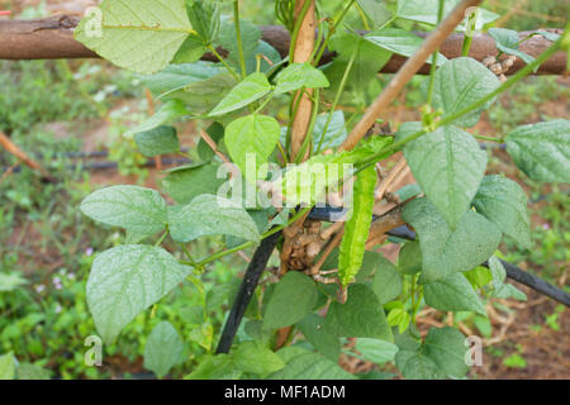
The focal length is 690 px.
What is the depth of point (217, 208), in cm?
98.7
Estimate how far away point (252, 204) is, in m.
1.122
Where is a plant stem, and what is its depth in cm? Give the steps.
Position in the image: (473, 105)
Edge pixels: (359, 168), (559, 47)
Size in pixels = √((559 − 359)² + (168 − 47)²) = 234 px
Real size ≈ 26.0 cm
Distance from the camera = focal length × real size ÷ size in pixels = 690 × 26.0 ÷ 234 = 76.7 cm
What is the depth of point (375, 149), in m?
0.960
